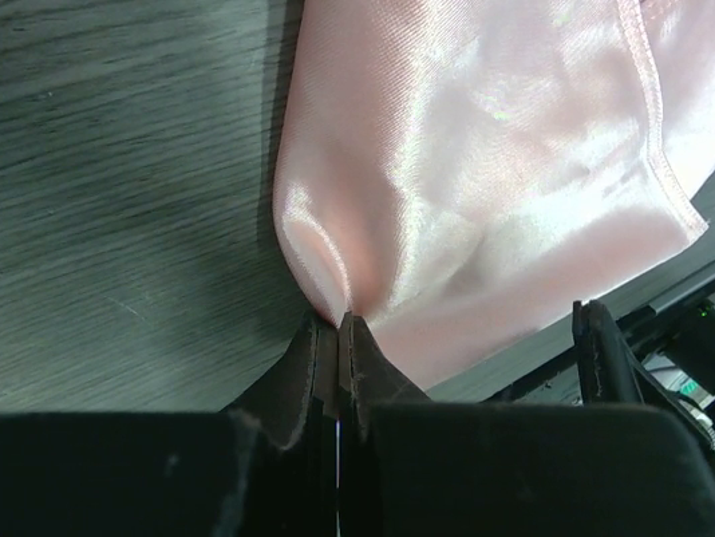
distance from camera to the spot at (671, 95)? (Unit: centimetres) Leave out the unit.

19.0

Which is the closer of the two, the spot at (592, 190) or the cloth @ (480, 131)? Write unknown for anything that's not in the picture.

cloth @ (480, 131)

